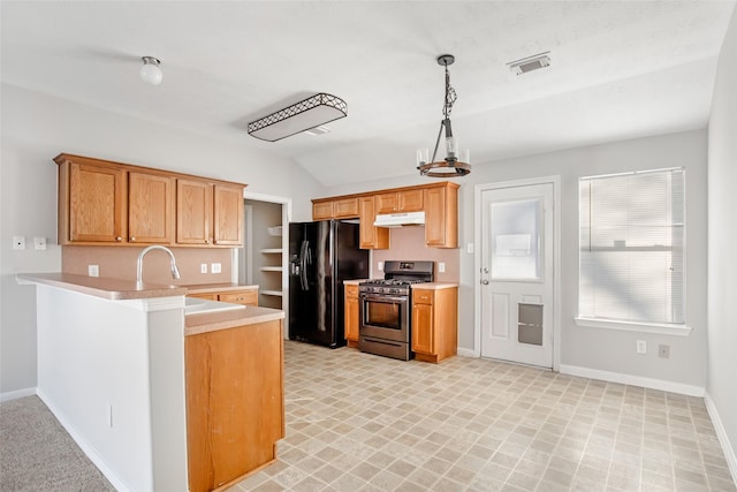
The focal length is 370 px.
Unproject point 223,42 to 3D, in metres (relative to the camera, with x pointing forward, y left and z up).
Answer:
(2.58, 1.01, 1.43)

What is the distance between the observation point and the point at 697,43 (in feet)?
8.29

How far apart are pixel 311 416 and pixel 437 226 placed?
2.73 m

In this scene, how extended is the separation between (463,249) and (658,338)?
2167mm

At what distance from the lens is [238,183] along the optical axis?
4.68 m

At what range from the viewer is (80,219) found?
3.35m

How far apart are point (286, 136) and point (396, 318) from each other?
2.58 meters

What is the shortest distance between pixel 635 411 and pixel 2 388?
5.39 metres

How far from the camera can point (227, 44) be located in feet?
8.56

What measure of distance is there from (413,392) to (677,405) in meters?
2.24

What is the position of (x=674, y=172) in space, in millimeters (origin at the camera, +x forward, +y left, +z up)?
(3520, -2926, 705)

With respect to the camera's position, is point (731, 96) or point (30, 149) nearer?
point (731, 96)

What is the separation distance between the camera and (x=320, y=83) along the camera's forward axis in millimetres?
3197

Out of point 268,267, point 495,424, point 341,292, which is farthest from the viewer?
point 268,267

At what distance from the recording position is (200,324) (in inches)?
76.8

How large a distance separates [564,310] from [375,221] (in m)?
2.60

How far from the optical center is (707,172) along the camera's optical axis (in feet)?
10.9

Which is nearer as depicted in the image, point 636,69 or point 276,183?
point 636,69

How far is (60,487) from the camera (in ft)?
6.60

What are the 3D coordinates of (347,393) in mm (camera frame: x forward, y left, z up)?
(3439, 199, -1378)

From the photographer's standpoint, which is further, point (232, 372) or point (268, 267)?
point (268, 267)

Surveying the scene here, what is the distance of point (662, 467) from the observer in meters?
2.24

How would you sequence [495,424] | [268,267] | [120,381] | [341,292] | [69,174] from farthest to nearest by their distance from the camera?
[268,267] → [341,292] → [69,174] → [495,424] → [120,381]
